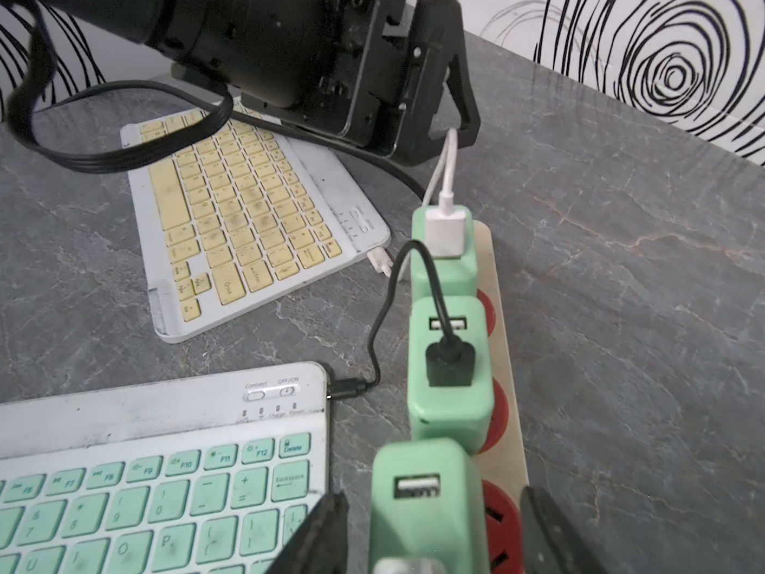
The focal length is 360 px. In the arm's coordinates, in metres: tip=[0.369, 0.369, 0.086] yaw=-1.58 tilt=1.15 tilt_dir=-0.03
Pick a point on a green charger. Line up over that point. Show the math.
Green charger: pixel (428, 487)
Spot straight below the gripper: (435, 507)
Offset right in the image ~ -0.002 m
Offset up in the image ~ 0.003 m
Image right, in the arm's axes = (cos(yaw), sin(yaw)) = (cos(-1.58), sin(-1.58)) = (-0.009, -1.000)
Image up, in the arm's axes = (-sin(yaw), cos(yaw)) = (1.000, -0.009)
Move = offset right * image right + offset up * image up = -0.002 * (-0.009, -1.000) + 0.003 * (1.000, -0.009) = (0.003, 0.002) m
New position = tip + move = (0.369, 0.369) + (0.003, 0.002) = (0.372, 0.371) m
Length of the move = sqrt(0.003**2 + 0.002**2) = 0.004 m
Lined up before moving (within 0.02 m)? 0.004 < 0.02, so yes
